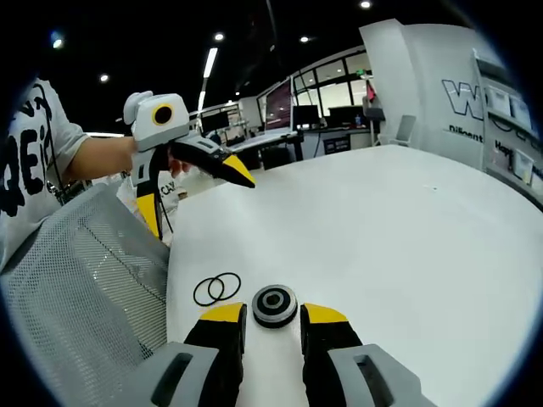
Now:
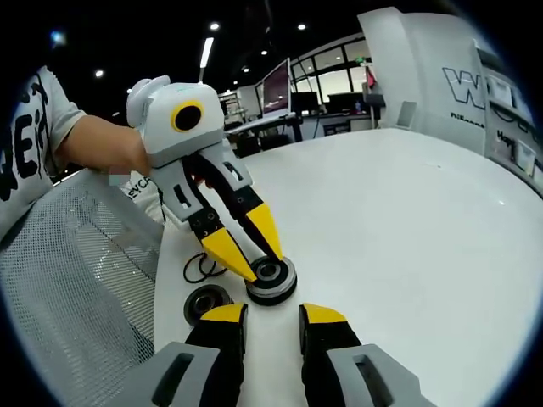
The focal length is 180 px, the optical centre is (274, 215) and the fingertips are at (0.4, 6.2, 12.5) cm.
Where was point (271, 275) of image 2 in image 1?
[275, 304]
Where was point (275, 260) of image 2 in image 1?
[278, 290]
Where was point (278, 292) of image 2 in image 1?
[281, 318]
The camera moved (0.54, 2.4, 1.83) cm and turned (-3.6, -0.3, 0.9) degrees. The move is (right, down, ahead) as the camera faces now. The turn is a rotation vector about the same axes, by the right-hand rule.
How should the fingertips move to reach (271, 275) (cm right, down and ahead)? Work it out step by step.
Same point in image 1: (275, 304)
Lens distortion: too large to triangulate
Depth ≈ 13.1 cm
Right of the camera ≈ -0.2 cm
Down from the camera ≈ 4.6 cm
From the fingertips = (right, down, depth) - fingertips = (-0.2, 4.6, 13.1) - (0.4, 6.2, 12.5) = (-0.6, -1.6, 0.6) cm
Between the fingers? maybe
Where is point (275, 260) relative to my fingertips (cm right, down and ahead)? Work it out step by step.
Same point in image 1: (278, 290)
Lens distortion: too large to triangulate
Depth ≈ 14.2 cm
Right of the camera ≈ 0.1 cm
Down from the camera ≈ 3.7 cm
From the fingertips = (right, down, depth) - fingertips = (0.1, 3.7, 14.2) - (0.4, 6.2, 12.5) = (-0.3, -2.5, 1.7) cm
Between the fingers? no
